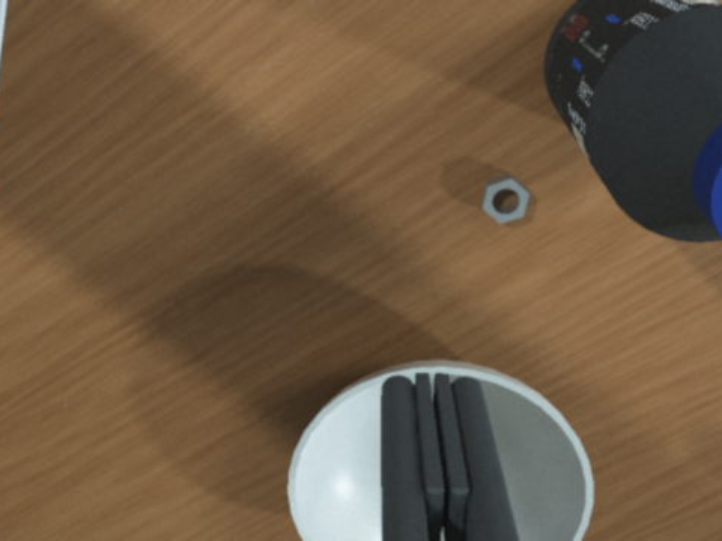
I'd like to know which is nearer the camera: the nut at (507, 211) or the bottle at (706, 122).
bottle

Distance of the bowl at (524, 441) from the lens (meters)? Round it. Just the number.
0.36

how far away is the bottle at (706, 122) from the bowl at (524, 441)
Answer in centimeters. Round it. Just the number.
21

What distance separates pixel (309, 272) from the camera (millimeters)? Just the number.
340

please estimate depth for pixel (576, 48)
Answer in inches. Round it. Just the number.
10

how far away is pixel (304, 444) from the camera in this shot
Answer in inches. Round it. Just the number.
13

